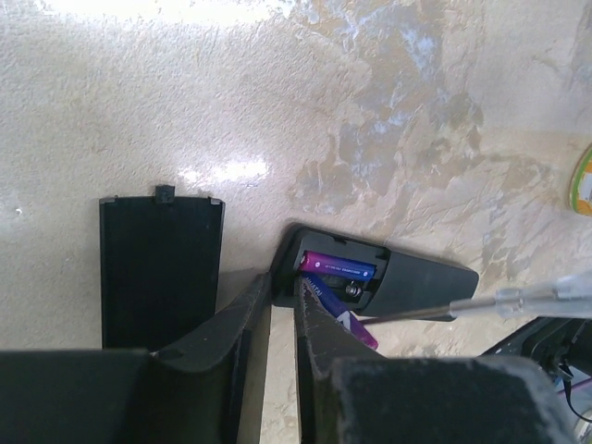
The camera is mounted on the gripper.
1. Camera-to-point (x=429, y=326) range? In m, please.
0.247
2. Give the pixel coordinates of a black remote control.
(x=421, y=278)
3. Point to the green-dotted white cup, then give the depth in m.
Not visible
